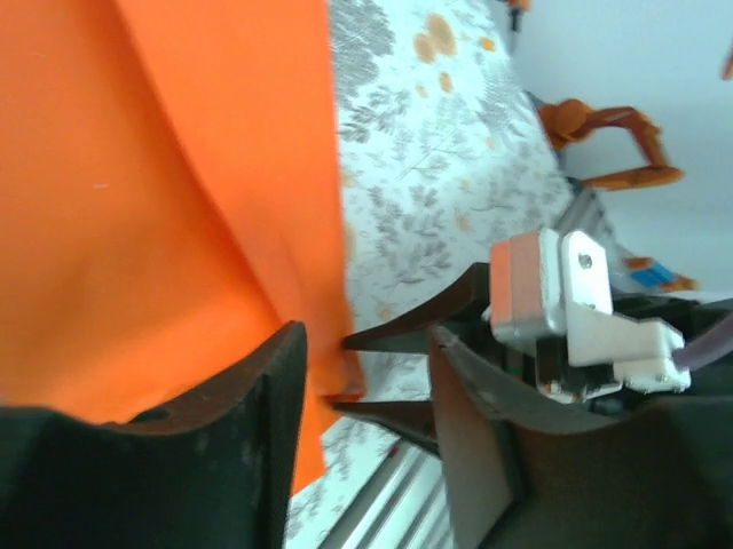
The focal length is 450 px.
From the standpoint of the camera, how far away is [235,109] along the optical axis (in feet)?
0.839

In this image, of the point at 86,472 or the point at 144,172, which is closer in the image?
the point at 86,472

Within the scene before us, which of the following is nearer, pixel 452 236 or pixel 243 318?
pixel 243 318

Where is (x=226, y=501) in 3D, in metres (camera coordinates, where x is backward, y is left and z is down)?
(-0.068, 0.021, 0.035)

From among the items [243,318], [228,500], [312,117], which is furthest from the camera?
[312,117]

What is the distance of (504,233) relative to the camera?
1.554 ft

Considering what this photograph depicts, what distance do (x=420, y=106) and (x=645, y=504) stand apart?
0.423 metres

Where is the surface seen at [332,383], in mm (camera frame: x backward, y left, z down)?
(-295, 19, 71)

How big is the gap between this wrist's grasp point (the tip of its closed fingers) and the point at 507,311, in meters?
0.052

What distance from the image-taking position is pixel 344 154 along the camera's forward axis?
1.141ft

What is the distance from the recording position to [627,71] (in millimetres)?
545

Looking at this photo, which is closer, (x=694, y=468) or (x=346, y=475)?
(x=694, y=468)

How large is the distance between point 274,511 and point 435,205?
1.117 feet

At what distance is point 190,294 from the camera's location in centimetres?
24.6

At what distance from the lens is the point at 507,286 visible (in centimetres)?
16.3

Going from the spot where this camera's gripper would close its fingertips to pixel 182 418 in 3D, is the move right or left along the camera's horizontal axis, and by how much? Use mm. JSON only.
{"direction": "left", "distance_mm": 30}

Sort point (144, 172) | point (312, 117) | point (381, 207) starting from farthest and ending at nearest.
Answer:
point (381, 207) > point (312, 117) > point (144, 172)

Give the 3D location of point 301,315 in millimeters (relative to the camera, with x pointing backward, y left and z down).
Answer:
(-284, 38, 25)

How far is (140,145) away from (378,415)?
0.632ft

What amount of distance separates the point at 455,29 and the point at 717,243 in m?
0.446

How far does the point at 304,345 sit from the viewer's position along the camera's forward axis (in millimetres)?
144

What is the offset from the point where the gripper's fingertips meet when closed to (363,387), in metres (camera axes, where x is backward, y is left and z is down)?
(-0.170, 0.000, 0.061)

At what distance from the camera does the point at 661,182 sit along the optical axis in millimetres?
586

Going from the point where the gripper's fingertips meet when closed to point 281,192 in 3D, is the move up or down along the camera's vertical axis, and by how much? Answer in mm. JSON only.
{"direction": "up", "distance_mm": 70}

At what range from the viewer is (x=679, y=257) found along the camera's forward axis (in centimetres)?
62.6

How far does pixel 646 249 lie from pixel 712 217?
0.090 m

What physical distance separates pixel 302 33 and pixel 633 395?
27.6cm
